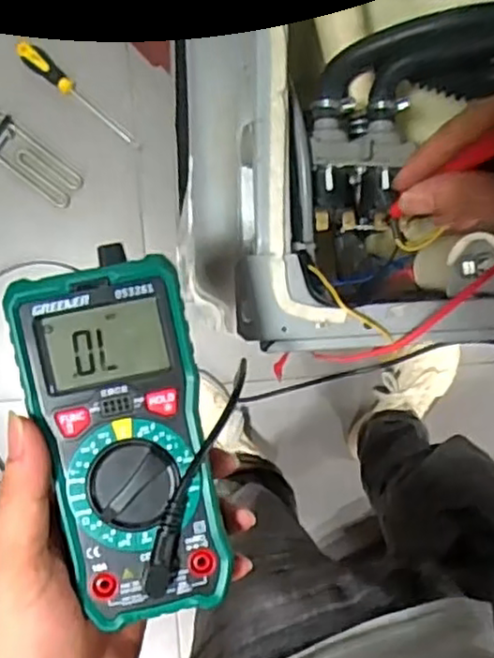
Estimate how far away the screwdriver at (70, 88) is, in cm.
110.9
